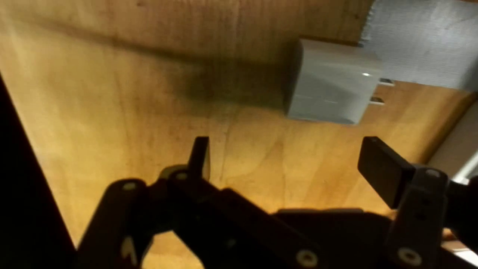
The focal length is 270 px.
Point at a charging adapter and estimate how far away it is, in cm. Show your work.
Position in the image: (332, 84)
Edge pixels: (293, 78), (375, 90)
Span in pixels = sqrt((375 - 293)^2 + (90 - 78)^2) = 83 px
True span ≈ 4.5 cm
Distance from the camera = focal length * true span / span in pixels = 270 * 4.5 / 83 = 14.6 cm
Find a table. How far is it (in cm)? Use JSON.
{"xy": [93, 123], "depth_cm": 20.3}
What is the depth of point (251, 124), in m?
0.20
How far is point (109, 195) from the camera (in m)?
0.10
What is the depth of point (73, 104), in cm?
19.4
